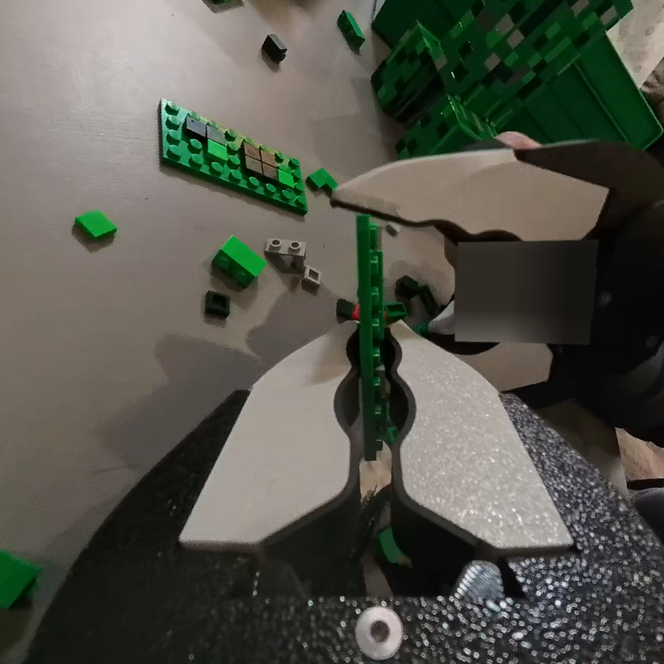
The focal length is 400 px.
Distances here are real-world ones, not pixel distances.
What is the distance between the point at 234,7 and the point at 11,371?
23.4cm

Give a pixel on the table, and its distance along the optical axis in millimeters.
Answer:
(27, 137), 139 millimeters

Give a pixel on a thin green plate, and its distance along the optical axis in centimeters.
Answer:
[370, 291], 9.9 centimeters

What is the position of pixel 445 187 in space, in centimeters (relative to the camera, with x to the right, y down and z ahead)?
(3.4, -4.2, 11.7)

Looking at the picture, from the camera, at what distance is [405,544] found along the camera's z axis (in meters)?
0.07

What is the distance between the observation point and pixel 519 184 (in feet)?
0.40

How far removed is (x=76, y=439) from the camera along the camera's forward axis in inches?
4.30

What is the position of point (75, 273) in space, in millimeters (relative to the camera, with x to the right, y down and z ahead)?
(-74, -16, 128)

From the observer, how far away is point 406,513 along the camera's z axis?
0.223 ft

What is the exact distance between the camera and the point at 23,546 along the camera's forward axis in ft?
0.31

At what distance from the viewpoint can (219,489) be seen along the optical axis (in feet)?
0.24

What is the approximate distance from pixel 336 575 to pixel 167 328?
9.8 cm

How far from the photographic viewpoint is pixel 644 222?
132 millimetres

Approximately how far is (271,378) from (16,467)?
62 millimetres

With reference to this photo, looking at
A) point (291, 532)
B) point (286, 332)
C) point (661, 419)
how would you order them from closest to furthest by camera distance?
point (291, 532) → point (286, 332) → point (661, 419)

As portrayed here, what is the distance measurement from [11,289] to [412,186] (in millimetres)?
113

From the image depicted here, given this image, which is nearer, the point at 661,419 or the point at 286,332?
the point at 286,332

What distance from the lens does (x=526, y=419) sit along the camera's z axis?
0.08 metres
